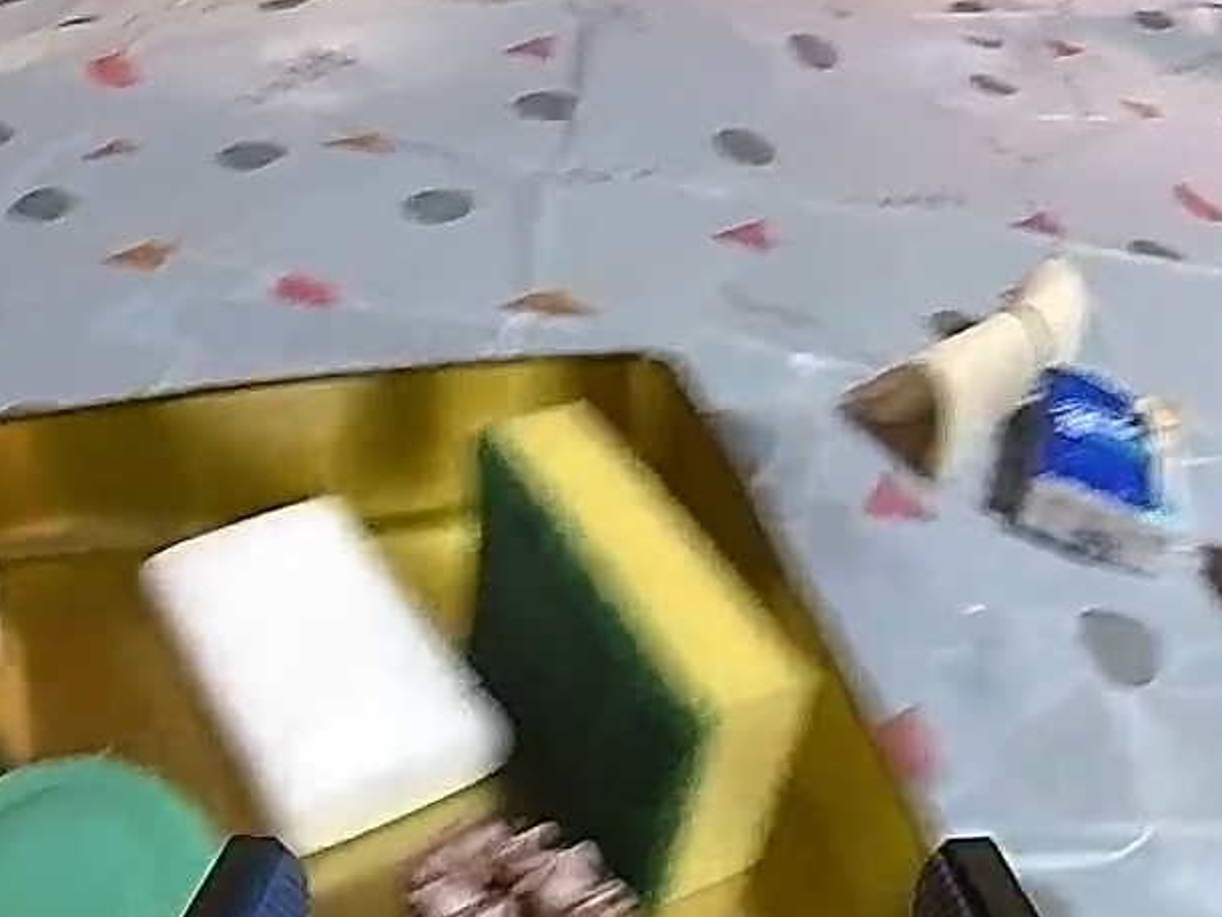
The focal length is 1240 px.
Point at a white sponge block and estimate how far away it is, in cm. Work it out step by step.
Location: (322, 667)
Edges: (215, 723), (420, 613)
Apparent span = √((420 − 215)² + (723 − 613)²) = 233 px
Actual span ≈ 5.8 cm
Depth = focal length × actual span ÷ apparent span = 1240 × 5.8 ÷ 233 = 30.9 cm
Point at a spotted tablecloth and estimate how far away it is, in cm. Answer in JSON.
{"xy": [434, 129], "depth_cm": 56.1}
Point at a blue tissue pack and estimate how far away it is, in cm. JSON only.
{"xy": [1092, 484], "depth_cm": 37.5}
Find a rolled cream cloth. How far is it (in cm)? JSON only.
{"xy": [1010, 362], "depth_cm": 40.2}
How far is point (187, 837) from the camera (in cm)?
25.1
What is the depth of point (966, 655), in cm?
34.6
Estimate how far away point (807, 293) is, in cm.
48.7
